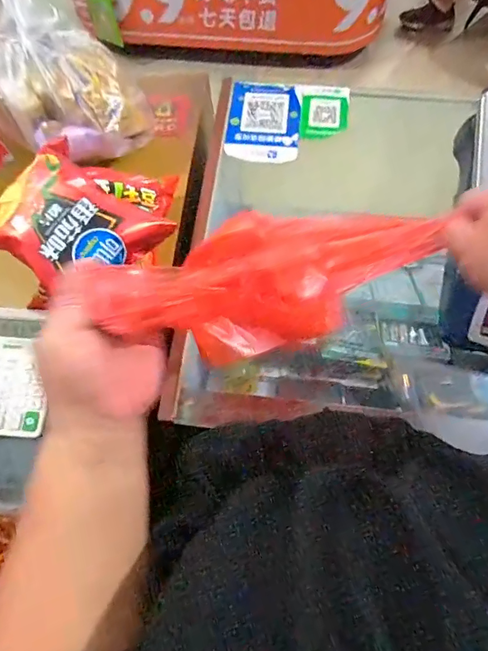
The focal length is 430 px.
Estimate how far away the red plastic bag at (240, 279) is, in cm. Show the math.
Endpoints: (90, 319), (447, 217)
True size ≈ 27.7 cm
Size in pixels = sqrt((447 - 90)^2 + (319 - 217)^2) = 371 px
Distance from the camera = focal length * true size / size in pixels = 430 * 27.7 / 371 = 32.1 cm
